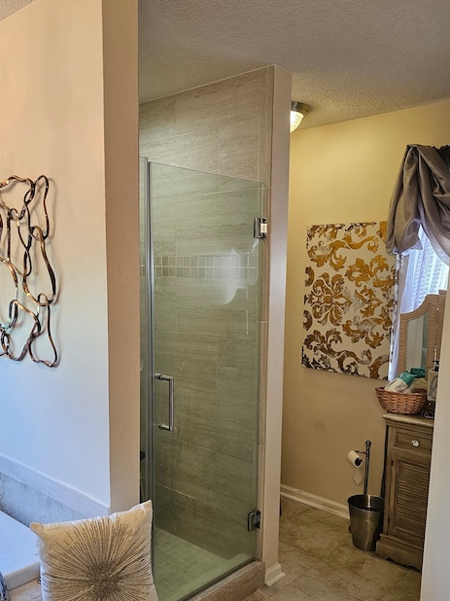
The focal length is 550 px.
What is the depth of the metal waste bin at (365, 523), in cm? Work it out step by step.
Opposite edges: (365, 494), (365, 552)
Physical size ≈ 33.9 cm
Size in pixels = 552 - 494 = 58 px
Depth = focal length × physical size / size in pixels = 550 × 33.9 / 58 = 321.5 cm
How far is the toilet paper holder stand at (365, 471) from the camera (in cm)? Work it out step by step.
Opposite edges: (368, 440), (364, 495)
Physical size ≈ 35.4 cm
Size in pixels = √((368 - 364)² + (495 - 440)²) = 55 px
Depth = focal length × physical size / size in pixels = 550 × 35.4 / 55 = 354.0 cm
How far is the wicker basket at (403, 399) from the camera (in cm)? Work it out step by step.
Opposite edges: (376, 396), (426, 400)
Physical size ≈ 27.3 cm
Size in pixels = √((426 - 376)² + (400 - 396)²) = 50 px
Depth = focal length × physical size / size in pixels = 550 × 27.3 / 50 = 300.3 cm
